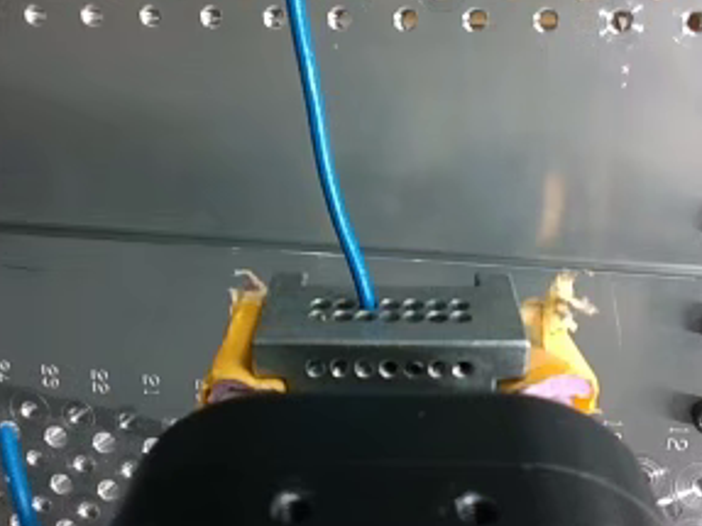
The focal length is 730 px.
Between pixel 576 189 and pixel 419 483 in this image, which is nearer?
pixel 419 483

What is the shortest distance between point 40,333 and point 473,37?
18.4cm

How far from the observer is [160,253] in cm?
25.3

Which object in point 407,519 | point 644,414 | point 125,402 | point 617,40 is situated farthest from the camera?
point 125,402

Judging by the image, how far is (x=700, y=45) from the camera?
198 millimetres

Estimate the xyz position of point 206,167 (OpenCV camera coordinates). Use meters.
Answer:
(-0.047, -0.031, 0.241)

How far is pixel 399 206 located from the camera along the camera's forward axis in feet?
0.752

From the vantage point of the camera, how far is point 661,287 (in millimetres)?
217

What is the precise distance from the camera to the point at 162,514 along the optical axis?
0.240 ft

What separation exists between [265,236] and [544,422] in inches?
6.70

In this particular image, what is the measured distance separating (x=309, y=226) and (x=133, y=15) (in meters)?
0.085

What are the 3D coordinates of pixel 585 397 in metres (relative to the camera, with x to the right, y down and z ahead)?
(0.039, 0.022, 0.119)

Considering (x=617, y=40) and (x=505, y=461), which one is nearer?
(x=505, y=461)

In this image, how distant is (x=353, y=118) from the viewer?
0.226 meters

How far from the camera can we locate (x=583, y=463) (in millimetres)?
77

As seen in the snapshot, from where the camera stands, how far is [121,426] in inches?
10.82

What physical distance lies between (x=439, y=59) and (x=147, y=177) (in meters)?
0.103
